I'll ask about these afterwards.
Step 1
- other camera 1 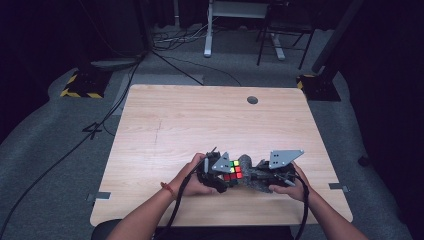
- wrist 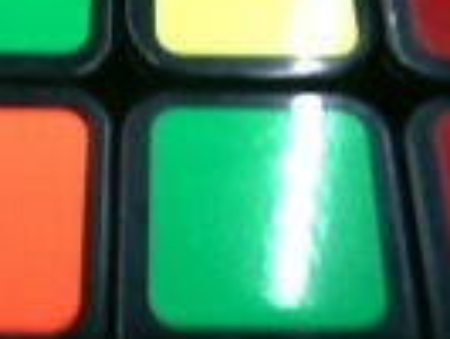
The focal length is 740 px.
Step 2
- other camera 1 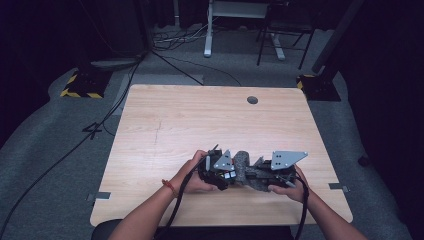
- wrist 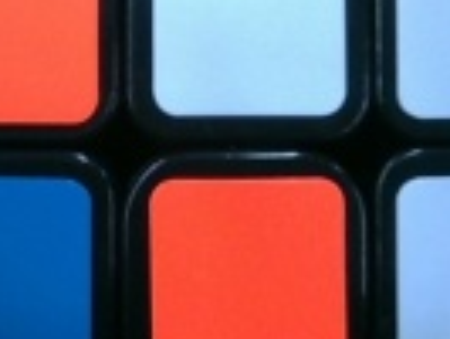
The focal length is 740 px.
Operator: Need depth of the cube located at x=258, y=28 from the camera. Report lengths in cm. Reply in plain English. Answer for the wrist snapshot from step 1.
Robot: The photo places the cube located at x=258, y=28 at a depth of 6.8 cm.
